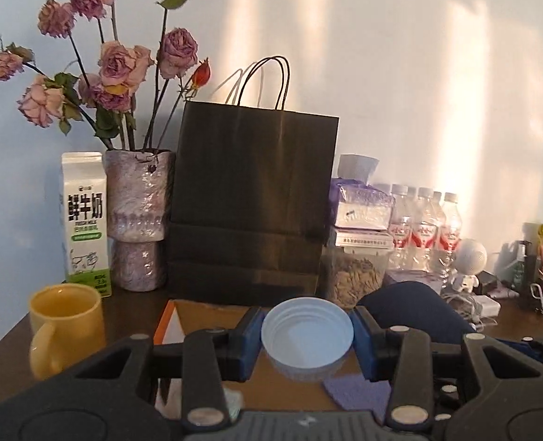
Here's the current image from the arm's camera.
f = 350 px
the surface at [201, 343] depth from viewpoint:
9.4 cm
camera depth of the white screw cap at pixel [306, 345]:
12.8 cm
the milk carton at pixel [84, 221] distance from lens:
48.7 cm
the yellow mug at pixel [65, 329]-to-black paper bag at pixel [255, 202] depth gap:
24.8 cm
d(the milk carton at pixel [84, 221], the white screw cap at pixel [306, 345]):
47.3 cm
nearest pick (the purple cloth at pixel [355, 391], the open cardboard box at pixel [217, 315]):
the purple cloth
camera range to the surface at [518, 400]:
5.1 cm
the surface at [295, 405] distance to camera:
33.8 cm
